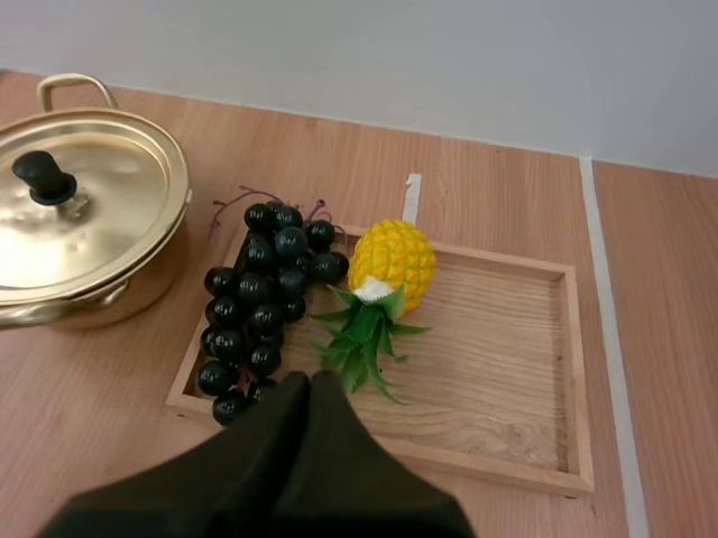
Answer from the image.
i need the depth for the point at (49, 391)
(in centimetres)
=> ~29.0 cm.
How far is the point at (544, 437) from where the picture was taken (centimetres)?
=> ~27.9 cm.
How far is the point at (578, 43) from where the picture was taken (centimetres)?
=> ~33.7 cm.
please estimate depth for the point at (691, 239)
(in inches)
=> ~14.9 in.
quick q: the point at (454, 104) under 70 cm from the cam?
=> Yep.
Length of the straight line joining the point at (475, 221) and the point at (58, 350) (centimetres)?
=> ~33.8 cm.
